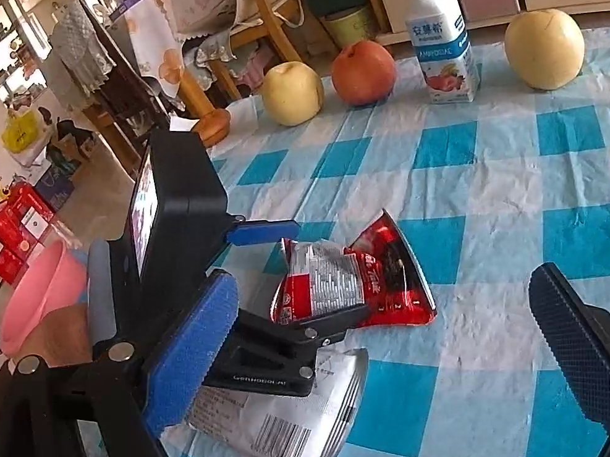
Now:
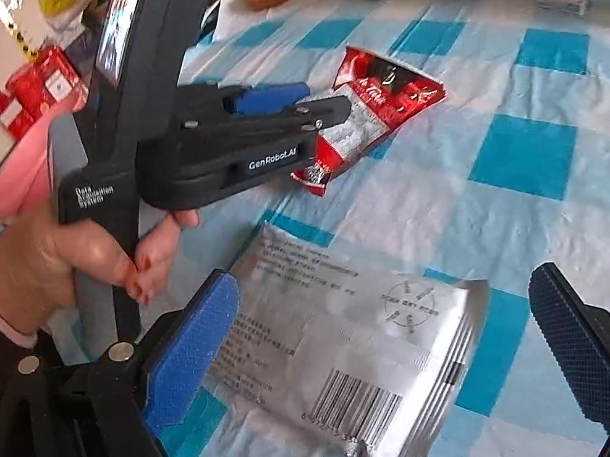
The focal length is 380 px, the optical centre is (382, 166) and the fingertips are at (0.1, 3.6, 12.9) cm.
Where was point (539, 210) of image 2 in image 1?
[436, 296]
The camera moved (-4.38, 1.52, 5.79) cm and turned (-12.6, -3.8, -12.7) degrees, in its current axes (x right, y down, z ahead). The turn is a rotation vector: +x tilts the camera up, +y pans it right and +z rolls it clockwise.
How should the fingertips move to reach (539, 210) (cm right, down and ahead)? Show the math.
Same point in image 1: (436, 296)
Lens distortion: too large to triangulate
Depth by eye ≈ 18.2 cm
Right of the camera ≈ 8.1 cm
Down from the camera ≈ 2.3 cm
Offset = (right, down, depth) − fingertips = (8.1, 2.3, 18.2) − (0.1, 3.6, 12.9) = (8.0, -1.3, 5.3) cm
Between the fingers? no
